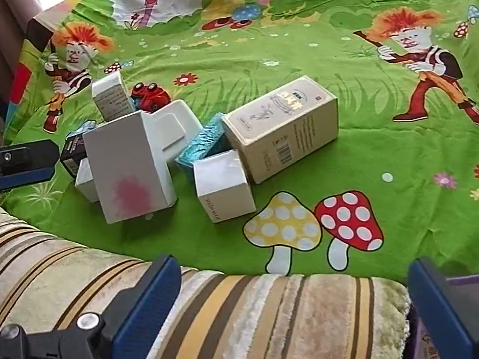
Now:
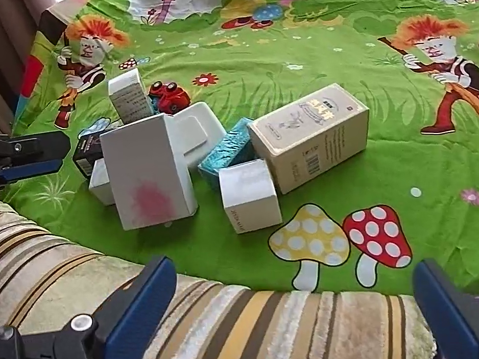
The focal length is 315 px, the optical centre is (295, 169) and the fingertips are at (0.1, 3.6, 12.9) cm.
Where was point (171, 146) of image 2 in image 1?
[149, 141]
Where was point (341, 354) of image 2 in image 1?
[304, 331]
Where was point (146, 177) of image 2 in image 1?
[127, 172]
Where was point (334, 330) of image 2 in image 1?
[299, 308]
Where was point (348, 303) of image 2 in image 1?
[315, 283]
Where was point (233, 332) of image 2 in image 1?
[201, 312]
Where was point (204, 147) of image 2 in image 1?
[181, 142]
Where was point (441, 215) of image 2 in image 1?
[413, 199]
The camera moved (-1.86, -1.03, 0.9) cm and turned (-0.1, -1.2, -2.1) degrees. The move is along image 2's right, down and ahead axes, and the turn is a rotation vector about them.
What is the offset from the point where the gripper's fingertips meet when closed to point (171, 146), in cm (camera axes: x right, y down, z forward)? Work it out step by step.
In image 1: (149, 141)
Lens distortion: too large to triangulate
Estimated depth ≈ 24.6 cm
Right of the camera ≈ -10.2 cm
Down from the camera ≈ -2.0 cm
From the fingertips = (right, down, depth) − fingertips = (-10.2, -2.0, 24.6) − (0.1, 3.6, 12.9) = (-10.3, -5.6, 11.7) cm
Between the fingers? no
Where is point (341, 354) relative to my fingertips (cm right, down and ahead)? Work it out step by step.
In image 1: (304, 331)
Lens distortion: too large to triangulate
Estimated depth ≈ 14.0 cm
Right of the camera ≈ 2.3 cm
Down from the camera ≈ 9.5 cm
From the fingertips = (right, down, depth) − fingertips = (2.3, 9.5, 14.0) − (0.1, 3.6, 12.9) = (2.2, 5.9, 1.1) cm
Between the fingers? no
